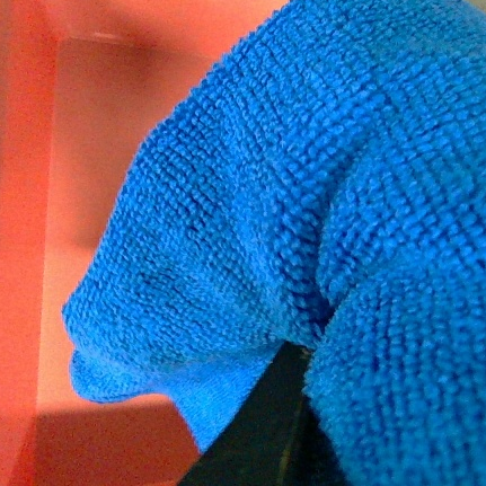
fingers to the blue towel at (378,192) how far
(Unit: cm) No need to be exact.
approx 4 cm
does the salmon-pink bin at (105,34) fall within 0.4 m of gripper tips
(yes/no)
Yes
